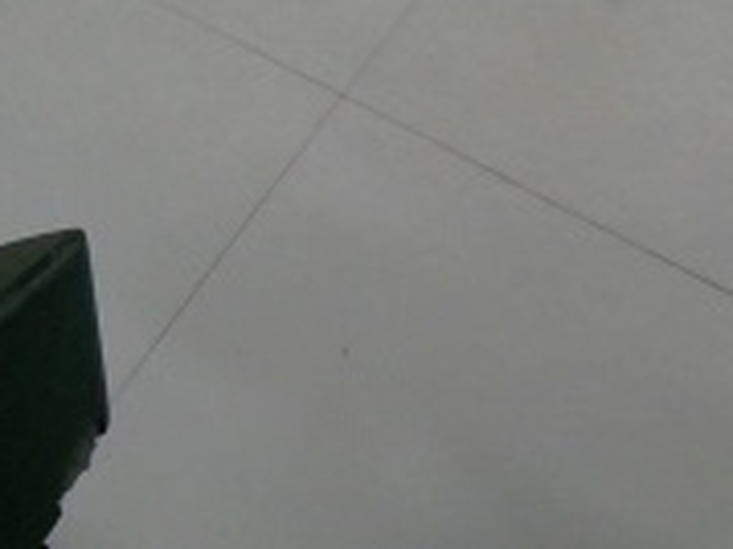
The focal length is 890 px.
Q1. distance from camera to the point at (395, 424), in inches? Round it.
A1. 7 in

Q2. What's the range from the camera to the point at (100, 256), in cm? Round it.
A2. 20 cm

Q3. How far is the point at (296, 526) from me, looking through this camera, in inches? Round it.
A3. 7 in

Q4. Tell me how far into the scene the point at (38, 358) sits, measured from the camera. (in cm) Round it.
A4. 8 cm

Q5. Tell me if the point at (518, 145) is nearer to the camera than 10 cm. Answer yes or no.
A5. no

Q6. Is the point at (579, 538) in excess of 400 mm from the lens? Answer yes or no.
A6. no

